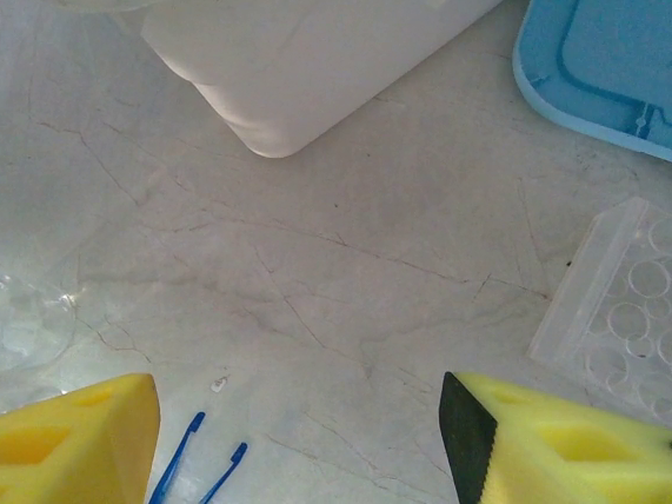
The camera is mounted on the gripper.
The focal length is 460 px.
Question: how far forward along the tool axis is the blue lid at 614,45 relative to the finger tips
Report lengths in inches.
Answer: 7.0 inches.

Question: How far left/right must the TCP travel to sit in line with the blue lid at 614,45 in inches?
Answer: 6.2 inches to the right.

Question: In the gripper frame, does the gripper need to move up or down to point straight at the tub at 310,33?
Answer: Up.

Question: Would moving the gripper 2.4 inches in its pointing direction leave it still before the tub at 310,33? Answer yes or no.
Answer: Yes.

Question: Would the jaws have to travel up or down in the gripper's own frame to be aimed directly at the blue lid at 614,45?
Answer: Up.

